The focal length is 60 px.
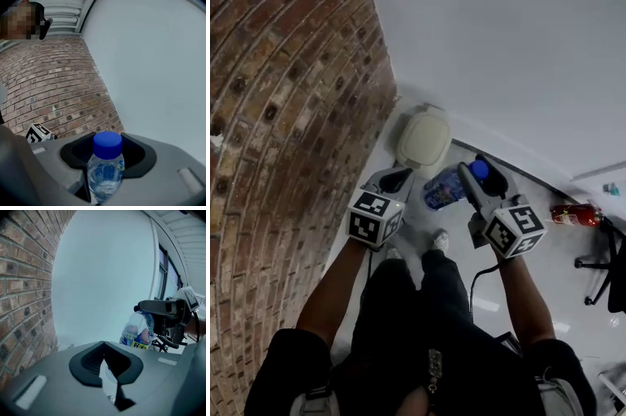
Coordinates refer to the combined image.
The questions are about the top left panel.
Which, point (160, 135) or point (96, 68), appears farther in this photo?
point (96, 68)

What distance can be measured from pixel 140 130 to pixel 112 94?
44.6 cm

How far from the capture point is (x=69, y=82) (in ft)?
1.684

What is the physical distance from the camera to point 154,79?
0.930 ft

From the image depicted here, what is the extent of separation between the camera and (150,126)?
36.8cm

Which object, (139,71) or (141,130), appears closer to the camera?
(139,71)

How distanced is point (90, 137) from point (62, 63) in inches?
30.31

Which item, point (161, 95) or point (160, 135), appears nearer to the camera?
point (161, 95)

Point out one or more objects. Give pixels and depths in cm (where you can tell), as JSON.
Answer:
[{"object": "bottle", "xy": [105, 173]}, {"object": "blue cap", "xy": [108, 143], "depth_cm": 8.0}]

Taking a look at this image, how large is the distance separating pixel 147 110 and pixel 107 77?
1.668ft

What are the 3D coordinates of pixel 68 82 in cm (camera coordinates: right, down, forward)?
(-31.4, -18.9, 51.0)

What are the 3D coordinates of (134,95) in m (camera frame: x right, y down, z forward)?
(0.244, -0.059, 0.437)

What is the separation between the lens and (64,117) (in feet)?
1.390

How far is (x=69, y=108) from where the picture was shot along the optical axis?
0.458 m

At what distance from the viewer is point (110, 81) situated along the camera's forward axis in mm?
612

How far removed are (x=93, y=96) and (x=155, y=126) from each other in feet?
1.908

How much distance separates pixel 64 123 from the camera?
16.25 inches

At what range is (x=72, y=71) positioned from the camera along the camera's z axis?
552 mm
